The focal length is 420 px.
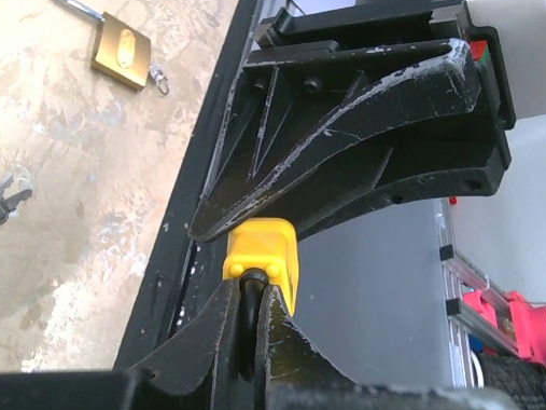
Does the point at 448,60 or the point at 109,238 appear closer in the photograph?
the point at 448,60

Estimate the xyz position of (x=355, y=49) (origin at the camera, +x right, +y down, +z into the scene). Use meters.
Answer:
(0.032, -0.061, 0.165)

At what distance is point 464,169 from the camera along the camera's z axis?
6.29 inches

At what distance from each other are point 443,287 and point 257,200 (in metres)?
0.682

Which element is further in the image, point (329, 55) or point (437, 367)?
point (437, 367)

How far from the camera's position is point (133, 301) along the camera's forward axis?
333 mm

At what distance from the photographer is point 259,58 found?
183mm

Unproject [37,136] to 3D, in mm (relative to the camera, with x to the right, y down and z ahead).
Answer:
(-183, -53, 326)

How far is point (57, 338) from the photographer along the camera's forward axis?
28.3cm

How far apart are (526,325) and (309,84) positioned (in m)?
0.929

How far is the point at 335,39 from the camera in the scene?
167 millimetres

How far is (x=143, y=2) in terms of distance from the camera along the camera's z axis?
1.550 ft

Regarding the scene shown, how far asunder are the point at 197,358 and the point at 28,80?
0.343 meters

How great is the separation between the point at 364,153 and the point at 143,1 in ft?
1.309

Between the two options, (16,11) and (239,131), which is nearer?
(239,131)

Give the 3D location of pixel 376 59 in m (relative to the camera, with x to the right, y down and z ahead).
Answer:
(0.035, -0.049, 0.145)

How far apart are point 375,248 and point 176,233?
34.2 cm

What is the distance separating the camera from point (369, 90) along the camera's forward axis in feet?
0.465

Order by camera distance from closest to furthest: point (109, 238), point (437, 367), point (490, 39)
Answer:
point (490, 39), point (109, 238), point (437, 367)

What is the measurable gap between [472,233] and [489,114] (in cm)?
269.7

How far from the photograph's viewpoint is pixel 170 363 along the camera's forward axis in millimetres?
77

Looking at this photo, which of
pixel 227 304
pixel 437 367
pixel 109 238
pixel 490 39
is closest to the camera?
pixel 227 304

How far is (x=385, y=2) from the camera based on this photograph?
154 millimetres
